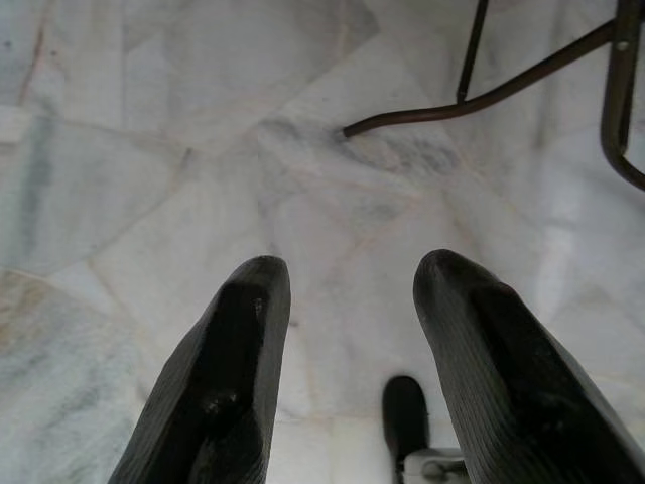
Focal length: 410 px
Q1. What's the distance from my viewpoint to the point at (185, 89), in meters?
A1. The depth is 0.862 meters.

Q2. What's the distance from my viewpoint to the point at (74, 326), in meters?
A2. The depth is 0.735 meters.

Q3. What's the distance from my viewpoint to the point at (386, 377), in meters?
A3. The depth is 0.674 meters.

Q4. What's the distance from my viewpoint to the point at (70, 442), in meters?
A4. The depth is 0.679 meters.

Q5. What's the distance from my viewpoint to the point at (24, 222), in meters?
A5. The depth is 0.819 meters.

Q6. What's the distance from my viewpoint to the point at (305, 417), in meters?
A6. The depth is 0.662 meters.

